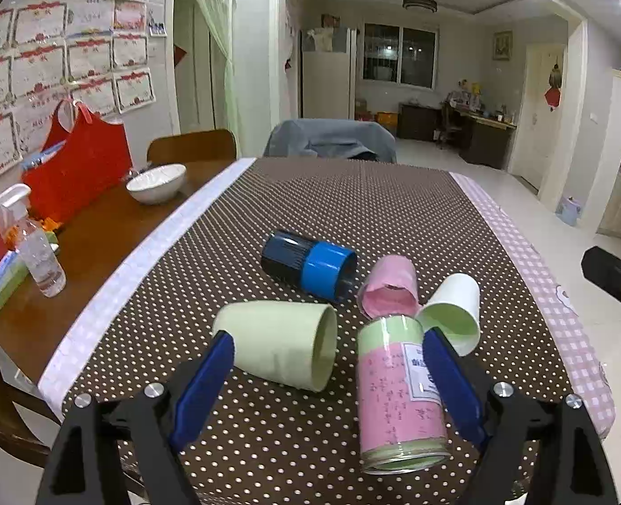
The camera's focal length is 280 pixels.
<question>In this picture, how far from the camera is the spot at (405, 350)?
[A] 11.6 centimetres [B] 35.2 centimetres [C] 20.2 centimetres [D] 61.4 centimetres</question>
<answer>[C] 20.2 centimetres</answer>
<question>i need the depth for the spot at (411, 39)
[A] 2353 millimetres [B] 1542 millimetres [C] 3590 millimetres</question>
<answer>[C] 3590 millimetres</answer>
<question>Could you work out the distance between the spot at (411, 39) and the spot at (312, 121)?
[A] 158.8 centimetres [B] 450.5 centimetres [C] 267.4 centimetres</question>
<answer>[B] 450.5 centimetres</answer>
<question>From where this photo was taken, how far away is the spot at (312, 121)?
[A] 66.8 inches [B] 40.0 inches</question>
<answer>[B] 40.0 inches</answer>
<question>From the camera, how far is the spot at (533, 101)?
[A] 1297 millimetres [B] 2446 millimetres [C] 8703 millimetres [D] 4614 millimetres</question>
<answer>[B] 2446 millimetres</answer>
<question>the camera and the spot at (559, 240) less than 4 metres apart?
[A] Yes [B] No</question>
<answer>[A] Yes</answer>
